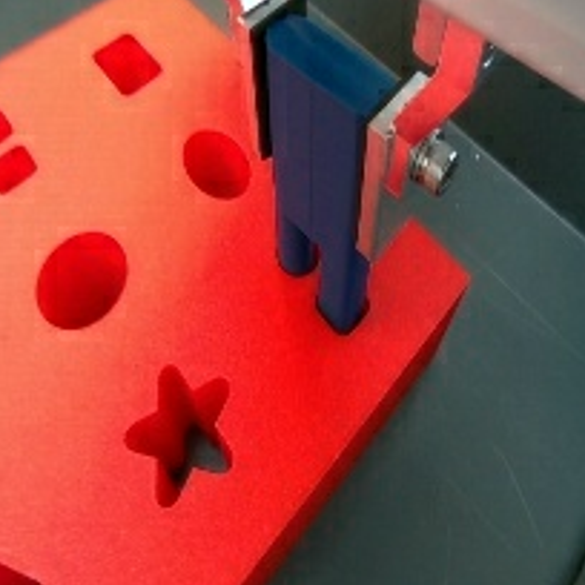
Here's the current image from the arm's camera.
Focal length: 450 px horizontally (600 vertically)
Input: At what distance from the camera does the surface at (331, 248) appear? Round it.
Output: 6 inches.
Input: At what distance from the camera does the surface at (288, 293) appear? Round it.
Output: 7 inches.
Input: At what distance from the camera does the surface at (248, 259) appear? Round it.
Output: 7 inches.
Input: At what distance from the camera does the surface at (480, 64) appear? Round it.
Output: 3 inches.
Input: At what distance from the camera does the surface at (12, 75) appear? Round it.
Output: 9 inches.
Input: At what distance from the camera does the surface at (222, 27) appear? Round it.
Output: 13 inches.
